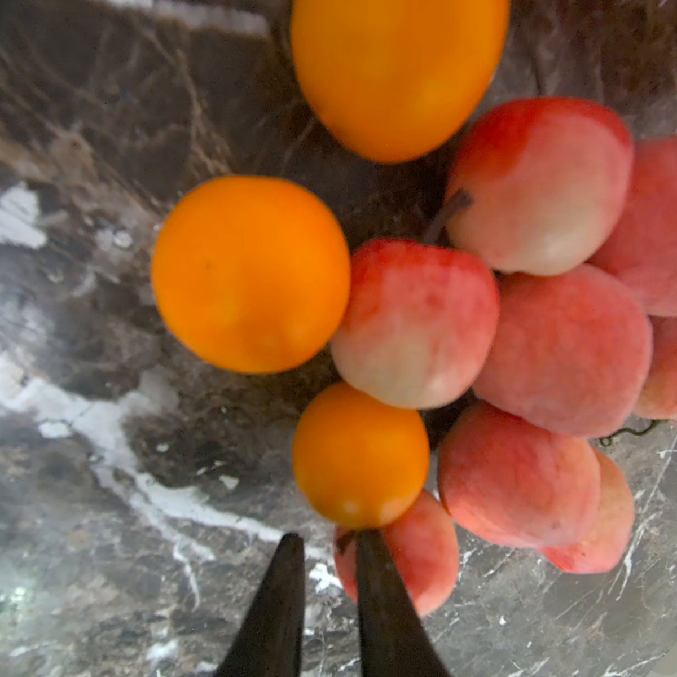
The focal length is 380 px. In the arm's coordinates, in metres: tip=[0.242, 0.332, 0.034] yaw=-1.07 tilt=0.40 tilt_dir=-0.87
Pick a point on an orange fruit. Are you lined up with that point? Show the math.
Orange fruit: at (359, 440)
Spot straight below the gripper: (304, 489)
Offset right in the image ~ 0.004 m
Offset up in the image ~ 0.033 m
Image right, in the arm's axes = (cos(yaw), sin(yaw)) = (cos(-1.07), sin(-1.07)) = (0.480, -0.877)
Image up, in the arm's axes = (-sin(yaw), cos(yaw)) = (0.877, 0.480)
Move = offset right * image right + offset up * image up = 0.004 * (0.480, -0.877) + 0.033 * (0.877, 0.480) = (0.031, 0.012) m
New position = tip + move = (0.242, 0.332) + (0.031, 0.012) = (0.273, 0.344) m
Distance to move = sqrt(0.031**2 + 0.012**2) = 0.033 m
Lined up (within 0.02 m)? 0.033 >= 0.02, so no
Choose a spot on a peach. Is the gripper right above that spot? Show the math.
Peach: at (518, 475)
Spot straight below the gripper: (304, 489)
Offset right in the image ~ 0.047 m
Offset up in the image ~ 0.015 m
Image right, in the arm's axes = (cos(yaw), sin(yaw)) = (cos(-1.07), sin(-1.07)) = (0.480, -0.877)
Image up, in the arm's axes = (-sin(yaw), cos(yaw)) = (0.877, 0.480)
Move = offset right * image right + offset up * image up = 0.047 * (0.480, -0.877) + 0.015 * (0.877, 0.480) = (0.036, -0.034) m
New position = tip + move = (0.242, 0.332) + (0.036, -0.034) = (0.278, 0.298) m
Distance to move = sqrt(0.036**2 + (-0.034)**2) = 0.050 m
Lined up (within 0.02 m)? 0.050 >= 0.02, so no
